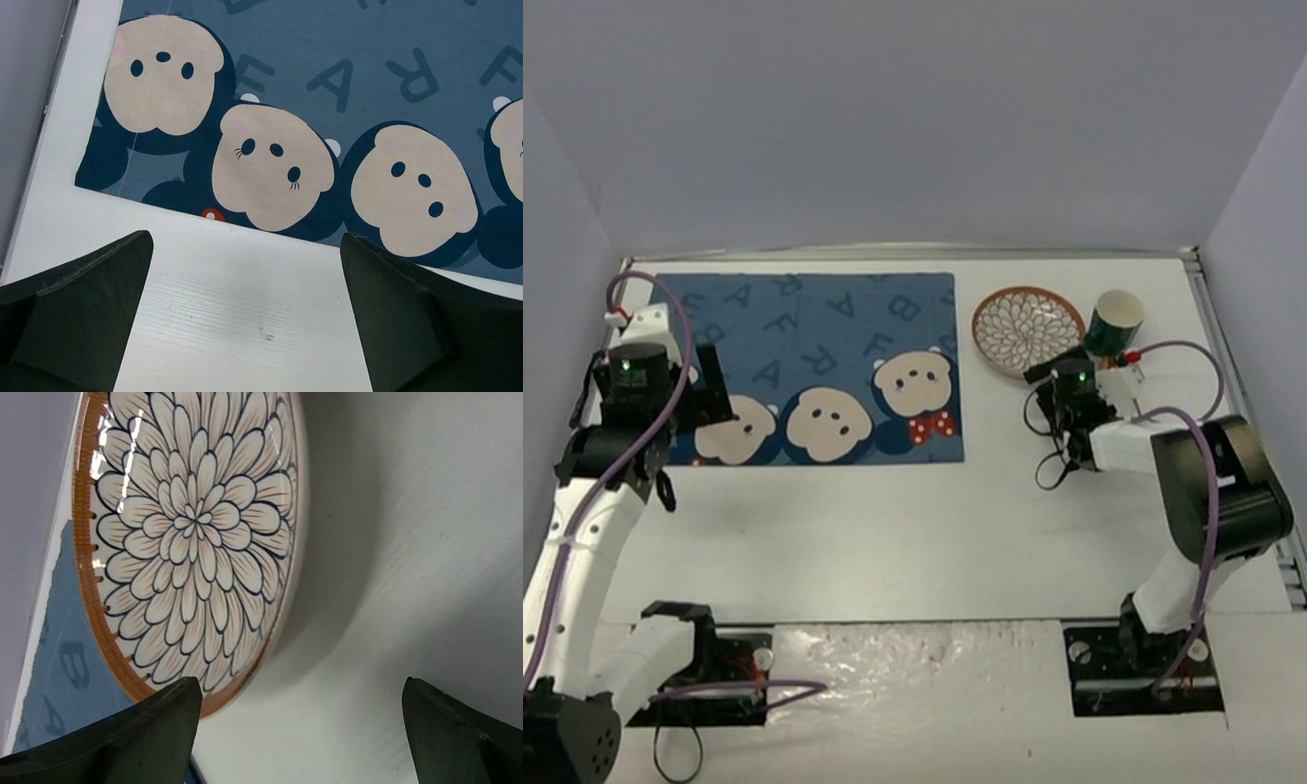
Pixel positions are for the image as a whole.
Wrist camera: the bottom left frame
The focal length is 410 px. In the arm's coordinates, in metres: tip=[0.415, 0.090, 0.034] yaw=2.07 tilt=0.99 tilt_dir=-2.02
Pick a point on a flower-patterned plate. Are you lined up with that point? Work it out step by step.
Flower-patterned plate: pixel (185, 530)
Where the gripper would land if lowered vertically: (346, 674)
Error right in the picture ≈ -0.105 m
Error up in the picture ≈ 0.069 m
Picture right, in the arm's axes = (cos(yaw), sin(yaw)) = (cos(2.07), sin(2.07)) = (-0.479, 0.878)
Picture up, in the arm's axes = (-sin(yaw), cos(yaw)) = (-0.878, -0.479)
Move = error right × picture right + error up × picture up = -0.105 × (-0.479, 0.878) + 0.069 × (-0.878, -0.479) = (-0.010, -0.125) m
Goal = tip + move = (0.415, 0.090) + (-0.010, -0.125) = (0.405, -0.035) m
Length of the move = √((-0.010)² + (-0.125)²) = 0.125 m
Lined up (within 0.02 m)? 0.125 ≥ 0.02, so no
